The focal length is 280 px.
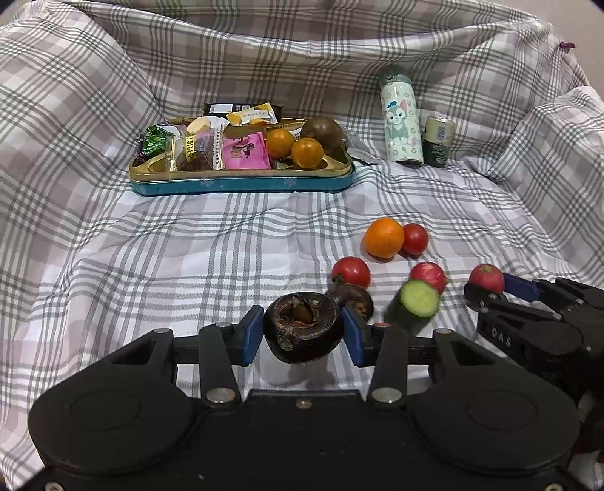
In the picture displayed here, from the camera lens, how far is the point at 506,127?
1.374 ft

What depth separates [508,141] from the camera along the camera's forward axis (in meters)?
0.432

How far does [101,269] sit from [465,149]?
0.627 metres

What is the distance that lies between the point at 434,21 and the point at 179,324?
0.610m

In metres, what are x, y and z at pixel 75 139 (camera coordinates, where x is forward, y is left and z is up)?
(0.256, 0.299, 0.139)

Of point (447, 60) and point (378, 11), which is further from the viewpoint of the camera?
point (447, 60)

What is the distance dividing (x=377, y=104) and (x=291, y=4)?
253mm

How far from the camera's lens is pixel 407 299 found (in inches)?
8.00

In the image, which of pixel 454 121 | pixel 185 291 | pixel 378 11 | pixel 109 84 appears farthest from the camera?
pixel 454 121

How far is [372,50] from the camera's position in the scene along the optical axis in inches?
15.01

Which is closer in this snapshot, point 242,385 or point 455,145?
point 242,385

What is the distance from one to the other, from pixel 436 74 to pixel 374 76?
5.01 inches

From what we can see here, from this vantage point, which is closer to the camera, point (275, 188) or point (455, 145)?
point (275, 188)

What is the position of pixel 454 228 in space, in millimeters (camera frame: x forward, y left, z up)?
(338, -200, 24)

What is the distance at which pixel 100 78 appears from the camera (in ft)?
0.941

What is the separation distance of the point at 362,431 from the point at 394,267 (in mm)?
239

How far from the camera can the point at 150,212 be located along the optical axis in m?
0.294

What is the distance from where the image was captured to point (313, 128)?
364mm

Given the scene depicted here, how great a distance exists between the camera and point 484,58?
0.359 m

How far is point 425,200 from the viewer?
0.377m

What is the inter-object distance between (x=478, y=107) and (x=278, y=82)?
389mm

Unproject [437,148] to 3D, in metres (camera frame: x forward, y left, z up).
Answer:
(0.454, -0.244, 0.179)

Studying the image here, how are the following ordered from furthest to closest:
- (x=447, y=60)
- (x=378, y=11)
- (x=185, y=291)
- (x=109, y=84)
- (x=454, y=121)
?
(x=454, y=121) → (x=447, y=60) → (x=378, y=11) → (x=109, y=84) → (x=185, y=291)
